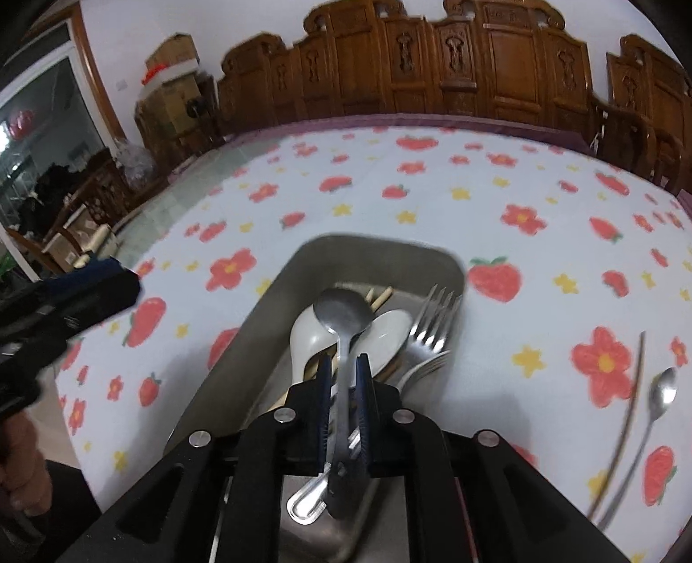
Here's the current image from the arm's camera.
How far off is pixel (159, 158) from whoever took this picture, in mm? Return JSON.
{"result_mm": 1319}
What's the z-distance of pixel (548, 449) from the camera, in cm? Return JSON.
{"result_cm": 11.2}
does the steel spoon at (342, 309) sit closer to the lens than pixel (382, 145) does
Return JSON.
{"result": true}
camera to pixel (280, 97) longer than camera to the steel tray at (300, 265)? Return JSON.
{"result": true}
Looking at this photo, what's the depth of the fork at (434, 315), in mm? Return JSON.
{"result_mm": 180}
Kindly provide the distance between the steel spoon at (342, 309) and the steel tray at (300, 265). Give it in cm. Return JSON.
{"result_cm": 4.8}
